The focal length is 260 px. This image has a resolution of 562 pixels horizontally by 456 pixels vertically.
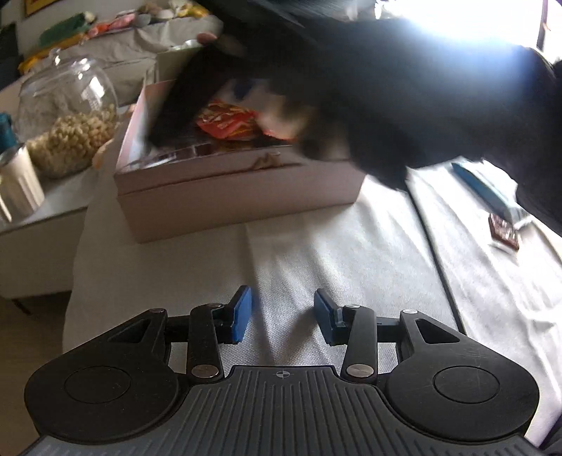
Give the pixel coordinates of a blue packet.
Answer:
(488, 189)

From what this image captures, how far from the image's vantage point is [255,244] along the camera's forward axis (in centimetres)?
19.9

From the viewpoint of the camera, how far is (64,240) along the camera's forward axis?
416 millimetres

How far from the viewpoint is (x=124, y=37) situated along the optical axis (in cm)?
122.9

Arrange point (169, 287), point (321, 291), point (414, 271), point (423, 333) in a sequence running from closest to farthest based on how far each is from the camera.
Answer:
1. point (423, 333)
2. point (321, 291)
3. point (169, 287)
4. point (414, 271)

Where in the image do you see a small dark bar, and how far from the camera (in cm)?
[504,229], 23.6 cm

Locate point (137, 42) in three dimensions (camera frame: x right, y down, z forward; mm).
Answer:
(-1026, -1351, 1294)

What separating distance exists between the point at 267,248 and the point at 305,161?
0.235 feet

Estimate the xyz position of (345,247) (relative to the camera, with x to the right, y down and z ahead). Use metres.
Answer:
(0.051, 0.012, 0.205)

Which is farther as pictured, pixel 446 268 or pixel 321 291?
pixel 446 268

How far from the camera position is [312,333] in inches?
6.04

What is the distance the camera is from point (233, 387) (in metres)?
0.055

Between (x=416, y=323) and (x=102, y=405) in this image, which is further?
(x=416, y=323)

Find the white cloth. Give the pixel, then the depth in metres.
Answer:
(315, 252), 0.198 metres

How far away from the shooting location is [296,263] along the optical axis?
0.622 ft

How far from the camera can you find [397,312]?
6.56 inches

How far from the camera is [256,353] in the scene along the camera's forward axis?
14.2 cm

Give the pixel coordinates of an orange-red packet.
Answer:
(228, 122)

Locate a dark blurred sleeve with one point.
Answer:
(404, 106)

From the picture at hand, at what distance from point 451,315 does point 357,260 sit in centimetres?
9.0

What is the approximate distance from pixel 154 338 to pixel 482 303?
23.6 centimetres

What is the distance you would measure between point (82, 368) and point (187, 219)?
0.152m
